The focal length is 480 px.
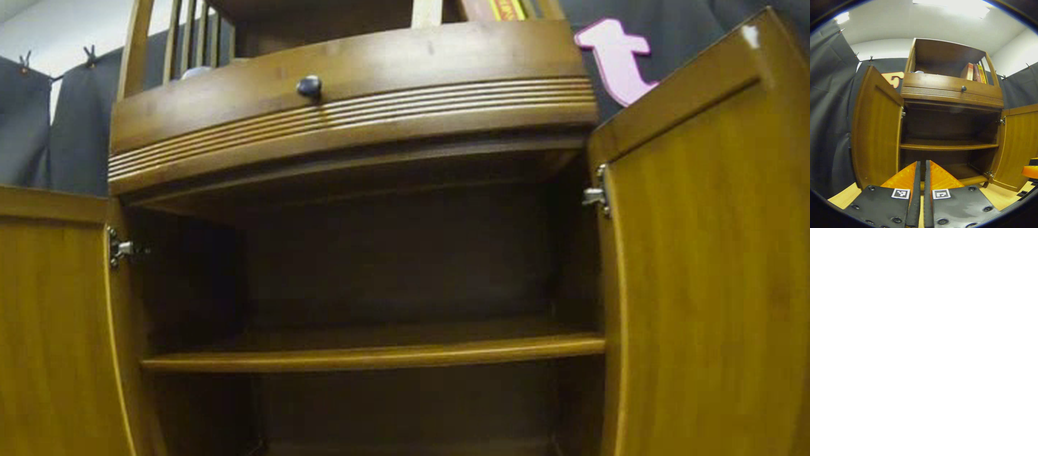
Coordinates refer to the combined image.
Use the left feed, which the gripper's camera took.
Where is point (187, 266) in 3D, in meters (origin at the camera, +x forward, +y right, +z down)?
(0.657, -0.335, 0.060)

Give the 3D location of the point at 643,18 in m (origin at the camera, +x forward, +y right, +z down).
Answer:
(0.955, 0.624, -0.629)

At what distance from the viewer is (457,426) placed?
0.799 m

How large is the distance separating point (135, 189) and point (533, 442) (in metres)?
0.823

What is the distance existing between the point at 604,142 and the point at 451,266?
482 mm

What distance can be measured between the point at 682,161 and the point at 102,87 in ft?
4.858

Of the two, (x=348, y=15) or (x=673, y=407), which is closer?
(x=673, y=407)

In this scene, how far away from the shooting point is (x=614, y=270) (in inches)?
15.79

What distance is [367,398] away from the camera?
2.712 ft

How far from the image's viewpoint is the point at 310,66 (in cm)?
49.5

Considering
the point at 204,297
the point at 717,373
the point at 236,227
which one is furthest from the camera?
the point at 236,227

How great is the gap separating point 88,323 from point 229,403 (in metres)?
0.369

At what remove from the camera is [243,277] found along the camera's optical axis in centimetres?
84.5

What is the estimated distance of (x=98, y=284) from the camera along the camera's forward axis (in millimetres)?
462

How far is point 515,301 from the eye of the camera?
2.664ft

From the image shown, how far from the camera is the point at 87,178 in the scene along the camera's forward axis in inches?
42.88

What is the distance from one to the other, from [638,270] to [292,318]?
2.168 feet

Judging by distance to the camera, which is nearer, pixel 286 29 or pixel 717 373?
pixel 717 373

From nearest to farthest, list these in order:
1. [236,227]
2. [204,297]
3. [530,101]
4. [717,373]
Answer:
[717,373] < [530,101] < [204,297] < [236,227]

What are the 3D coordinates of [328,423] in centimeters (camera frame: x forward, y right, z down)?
(82.3, -14.3, 43.3)

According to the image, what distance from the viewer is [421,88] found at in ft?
1.539

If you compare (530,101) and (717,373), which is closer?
(717,373)

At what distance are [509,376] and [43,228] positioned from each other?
785mm
